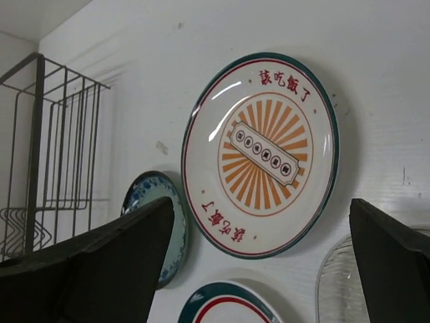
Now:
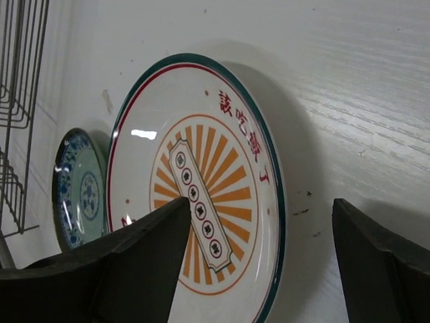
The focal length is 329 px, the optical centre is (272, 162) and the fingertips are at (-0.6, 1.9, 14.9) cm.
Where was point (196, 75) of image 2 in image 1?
[239, 74]
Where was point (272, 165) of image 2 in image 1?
[309, 81]
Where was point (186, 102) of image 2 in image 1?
[235, 97]
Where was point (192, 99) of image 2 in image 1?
[239, 93]
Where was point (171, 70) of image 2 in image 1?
[219, 83]
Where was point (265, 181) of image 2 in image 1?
[306, 96]
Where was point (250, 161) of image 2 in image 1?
[292, 97]
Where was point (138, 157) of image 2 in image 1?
[204, 157]
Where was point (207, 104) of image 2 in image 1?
[251, 88]
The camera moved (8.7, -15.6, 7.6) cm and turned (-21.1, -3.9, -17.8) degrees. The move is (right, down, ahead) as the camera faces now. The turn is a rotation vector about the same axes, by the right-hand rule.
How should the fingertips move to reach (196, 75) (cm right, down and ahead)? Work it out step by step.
In image 1: (239, 74)
Lens distortion: small
Corrected for the turn = (239, 74) rotated by (21.1, 3.9, 17.8) degrees = (312, -79)
Parallax in y = -79 − 75 = -154 px
Pixels from centre = -79 − 162 = -241 px
Depth = (focal length × move down − pixels from centre × move ahead) / parallax = (329 × (-15.6) − (-241) × 7.6) / (-154) = (-5132.4 − (-1831.6)) / (-154) = -3300.8 / (-154) = 21.4 cm
Right of the camera = (x − centre x) × depth / focal length = (196 − 272) × 21.4 / 329 = -4.9 cm
Down from the camera = (y − centre y) × depth / focal length = (75 − 162) × 21.4 / 329 = -5.7 cm
From the fingertips = (right, down, depth) − fingertips = (-4.9, -5.7, 21.4) − (-0.6, 1.9, 14.9) = (-4.3, -7.6, 6.5) cm
Between the fingers? no
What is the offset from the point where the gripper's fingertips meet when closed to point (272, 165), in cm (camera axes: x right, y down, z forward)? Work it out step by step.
In image 1: (309, 81)
Lens distortion: small
Corrected for the turn = (309, 81) rotated by (21.1, 3.9, 17.8) degrees = (389, -44)
Parallax in y = -44 − 165 = -209 px
Pixels from centre = -44 − 162 = -206 px
Depth = (focal length × move down − pixels from centre × move ahead) / parallax = (329 × (-15.6) − (-206) × 7.6) / (-209) = (-5132.4 − (-1565.6)) / (-209) = -3566.8 / (-209) = 17.1 cm
Right of the camera = (x − centre x) × depth / focal length = (272 − 272) × 17.1 / 329 = 0.0 cm
Down from the camera = (y − centre y) × depth / focal length = (165 − 162) × 17.1 / 329 = 0.2 cm
From the fingertips = (right, down, depth) − fingertips = (0.0, 0.2, 17.1) − (-0.6, 1.9, 14.9) = (0.6, -1.7, 2.2) cm
Between the fingers? no
